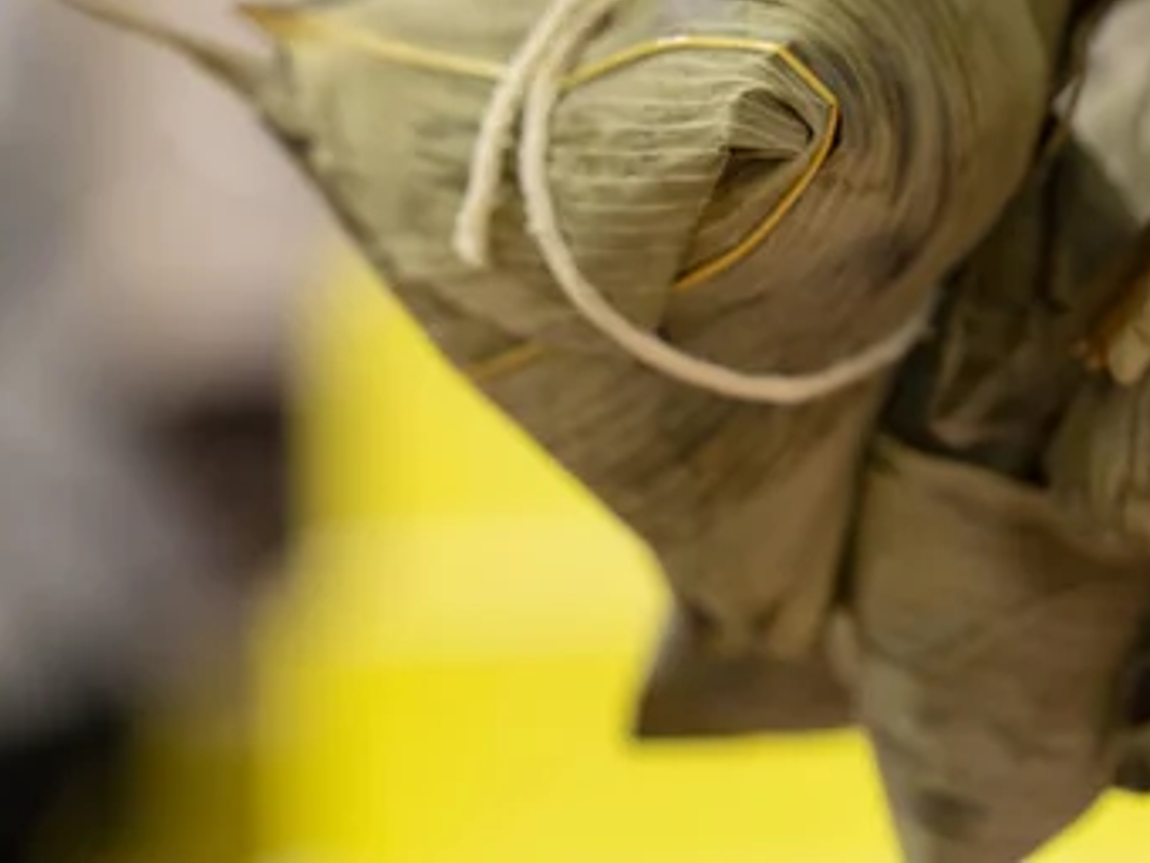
1. Depth estimate for the tied twine around dumpling at pixel (x=541, y=207), please.
A: 51.1 in
B: 25.6 in
C: 12.9 in
C
